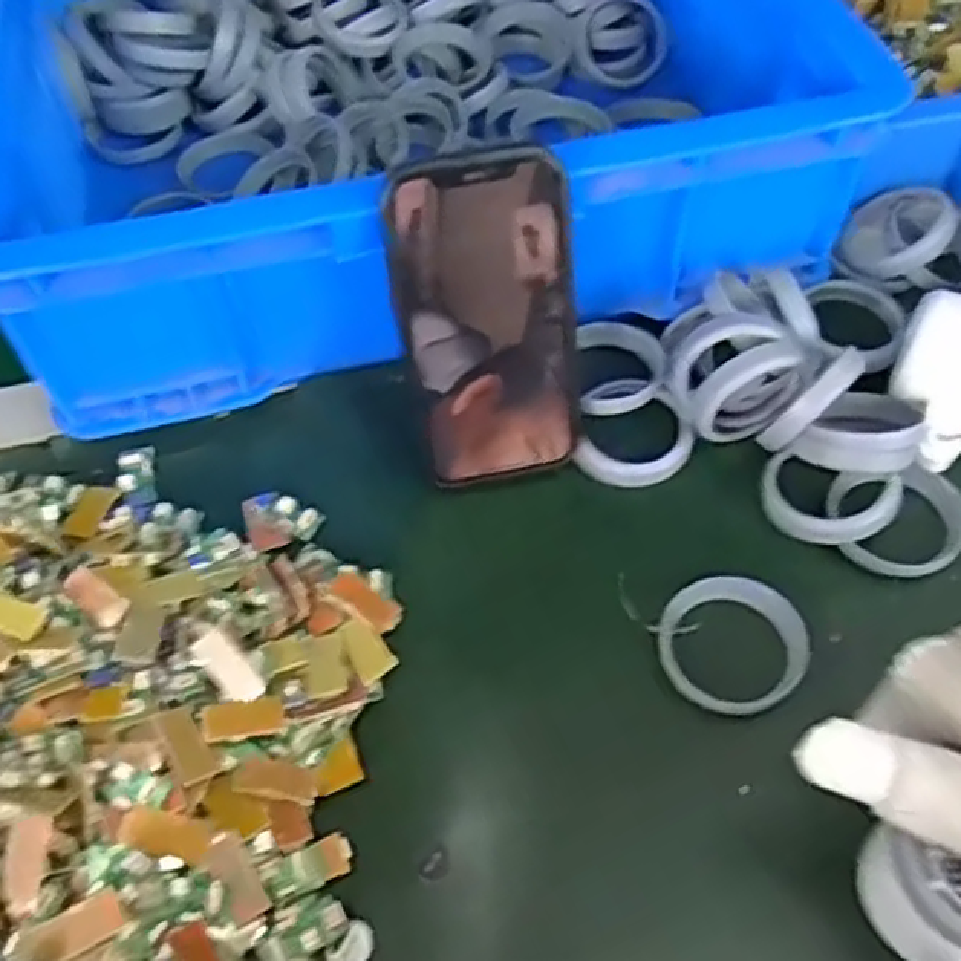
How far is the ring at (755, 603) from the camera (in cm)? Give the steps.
Opposite edges: (657, 645), (810, 646)
True span parallel to the image plane ≈ 6.4 cm
Span in pixels = √((810 - 657)² + (646 - 645)²) = 153 px
Focal length ≈ 990 px
Distance = focal length × true span / span in pixels = 990 × 6.4 / 153 = 41.4 cm
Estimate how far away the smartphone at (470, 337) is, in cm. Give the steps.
Opposite edges: (462, 152), (505, 479)
True span parallel to the image plane ≈ 14.1 cm
Span in pixels = √((505 - 462)² + (479 - 152)²) = 330 px
Distance = focal length × true span / span in pixels = 990 × 14.1 / 330 = 42.3 cm
